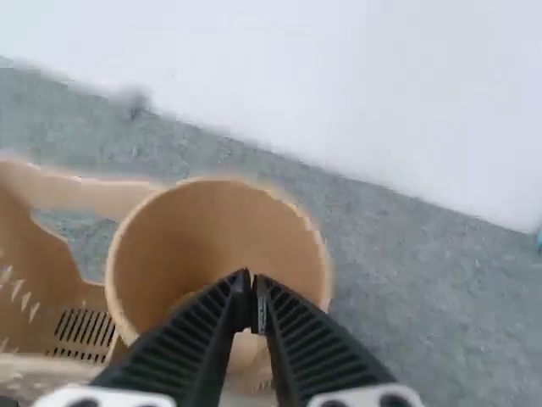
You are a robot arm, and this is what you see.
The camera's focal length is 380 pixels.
**Question:** Which is closer to the camera if you compare pixel x=447, y=75 and pixel x=226, y=324?
**Answer:** Pixel x=226, y=324

**Question:** Tell me the distance between the camera and pixel x=423, y=278. (in cm)
**Answer:** Roughly 36.7 centimeters

**Question:** In the actual world, pixel x=226, y=324 is how far from pixel x=412, y=289 (cm)?
**Answer:** Roughly 29.0 centimeters

**Question:** Which is farther out, pixel x=412, y=289 or pixel x=289, y=108?
**Answer:** Pixel x=289, y=108

**Question:** From this vantage point, how far off is pixel x=97, y=150 (cm)?
**Answer:** Roughly 37.5 centimeters

